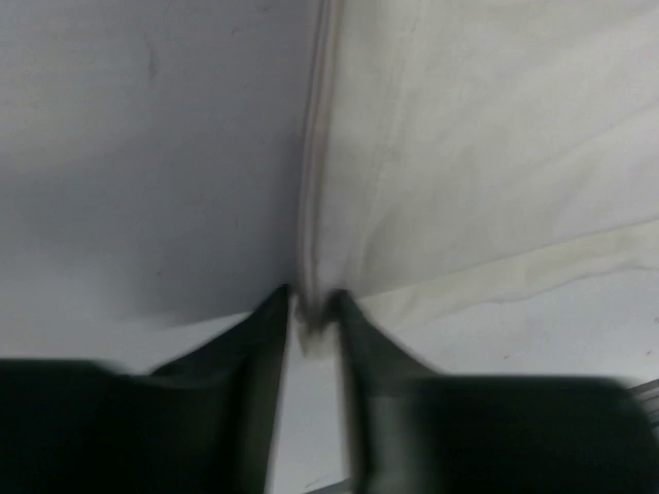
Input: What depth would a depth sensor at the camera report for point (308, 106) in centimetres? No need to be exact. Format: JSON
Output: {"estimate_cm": 11}
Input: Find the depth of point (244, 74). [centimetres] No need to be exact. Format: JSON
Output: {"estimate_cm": 10}
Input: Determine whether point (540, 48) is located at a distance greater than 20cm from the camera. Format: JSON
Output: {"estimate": false}
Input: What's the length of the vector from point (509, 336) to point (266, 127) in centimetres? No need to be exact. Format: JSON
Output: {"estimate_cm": 17}
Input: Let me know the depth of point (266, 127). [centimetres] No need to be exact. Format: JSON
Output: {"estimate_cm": 11}
